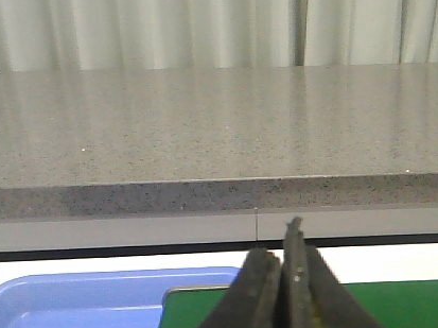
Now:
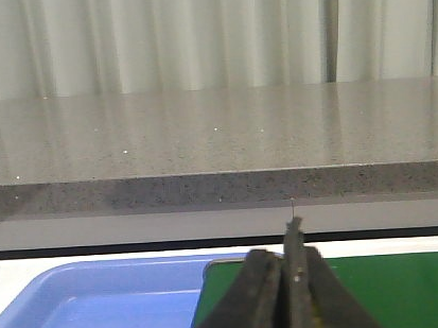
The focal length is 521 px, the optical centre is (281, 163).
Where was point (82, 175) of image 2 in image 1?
[36, 180]
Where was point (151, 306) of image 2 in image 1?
[109, 325]
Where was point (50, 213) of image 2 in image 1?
[3, 219]
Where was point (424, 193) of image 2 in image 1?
[386, 204]
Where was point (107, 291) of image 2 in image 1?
[64, 307]
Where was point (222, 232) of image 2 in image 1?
[183, 239]
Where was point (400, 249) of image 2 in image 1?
[360, 261]
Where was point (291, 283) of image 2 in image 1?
on the gripper
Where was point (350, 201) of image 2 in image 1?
[313, 210]
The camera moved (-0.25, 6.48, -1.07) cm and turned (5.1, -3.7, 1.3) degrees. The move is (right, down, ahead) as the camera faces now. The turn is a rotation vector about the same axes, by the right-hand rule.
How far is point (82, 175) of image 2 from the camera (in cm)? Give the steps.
In image 1: (36, 180)
Lens distortion: small
Corrected for the turn = (36, 180) rotated by (-5.1, 3.7, -1.3) degrees = (75, 231)
Disparity in y = 231 - 175 = 56 px
Pixels from centre = 231 - 163 = 68 px
Depth = (focal length * move down - pixels from centre * move ahead) / disparity = (521 * 6.48 - 68 * (-1.07)) / 56 = (3376.08 - (-72.76)) / 56 = 3448.84 / 56 = 61.6 cm
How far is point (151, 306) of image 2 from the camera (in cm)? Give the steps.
In image 1: (109, 325)
Lens distortion: small
Corrected for the turn = (109, 325) rotated by (-5.1, 3.7, -1.3) degrees = (145, 377)
Disparity in y = 377 - 306 = 71 px
Pixels from centre = 377 - 163 = 214 px
Depth = (focal length * move down - pixels from centre * move ahead) / disparity = (521 * 6.48 - 214 * (-1.07)) / 71 = (3376.08 - (-228.98)) / 71 = 3605.06 / 71 = 50.8 cm
